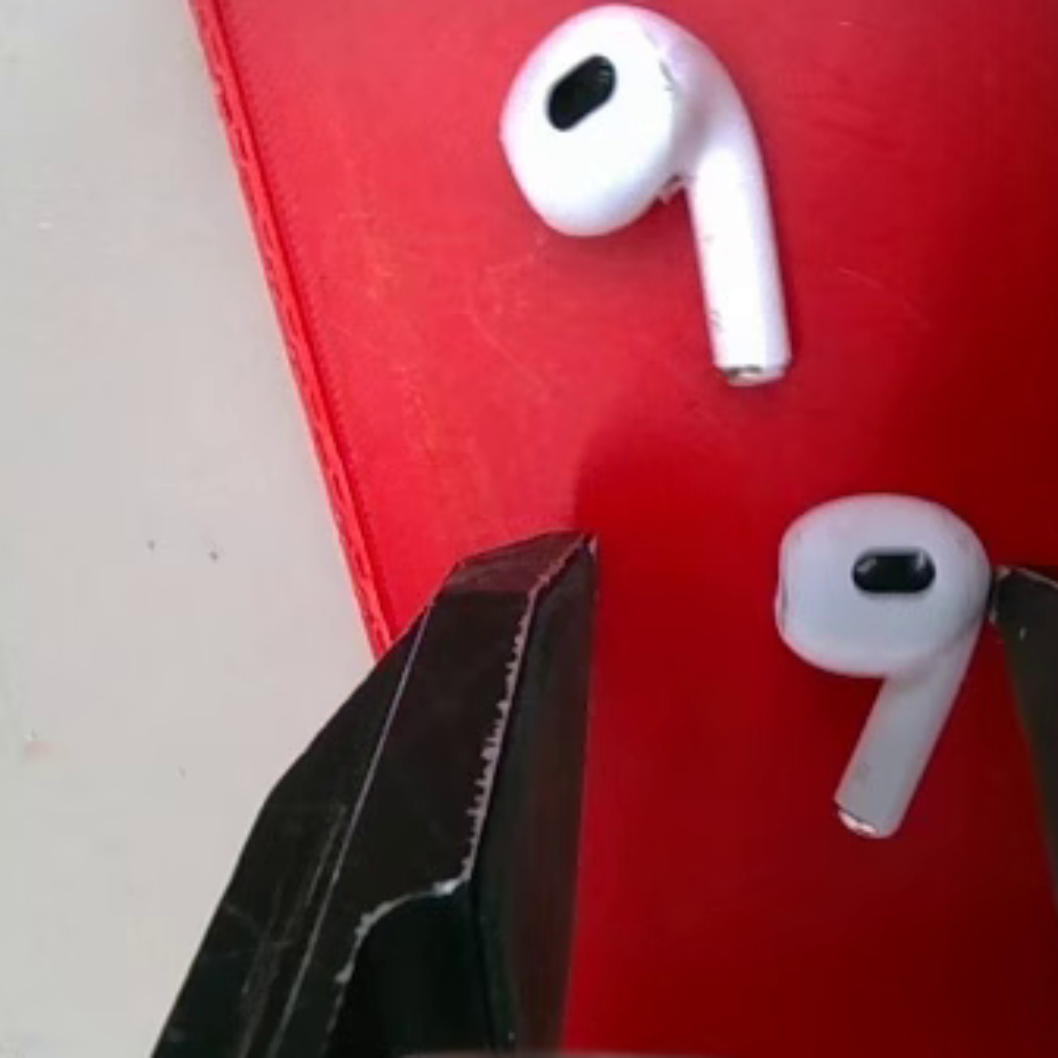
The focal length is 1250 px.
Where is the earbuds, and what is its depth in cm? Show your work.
Location: (883, 638)
Edge pixels: (883, 494), (883, 836)
Span in pixels = 836 - 494 = 342 px
Actual span: about 2.9 cm
Distance = focal length * actual span / span in pixels = 1250 * 2.9 / 342 = 10.6 cm
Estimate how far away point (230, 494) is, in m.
0.106
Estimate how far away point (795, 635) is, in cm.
10.2
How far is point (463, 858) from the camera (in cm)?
6.2
